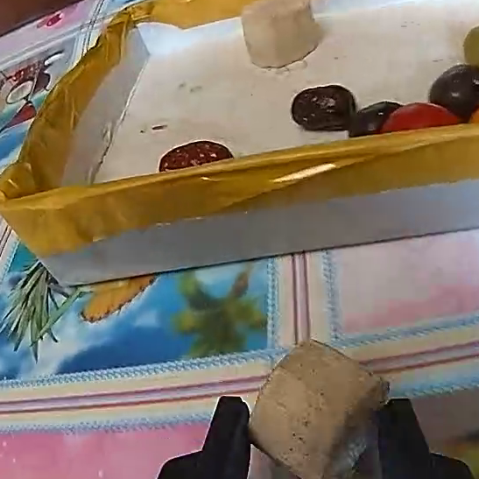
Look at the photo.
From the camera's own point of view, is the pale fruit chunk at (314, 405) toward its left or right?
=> Right.
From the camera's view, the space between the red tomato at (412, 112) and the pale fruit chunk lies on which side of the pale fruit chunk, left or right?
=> Right.
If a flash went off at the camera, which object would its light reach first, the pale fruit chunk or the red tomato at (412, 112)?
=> The pale fruit chunk.
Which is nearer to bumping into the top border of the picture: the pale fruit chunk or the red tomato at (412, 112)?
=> The red tomato.
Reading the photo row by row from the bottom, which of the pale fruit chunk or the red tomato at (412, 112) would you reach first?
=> The pale fruit chunk.
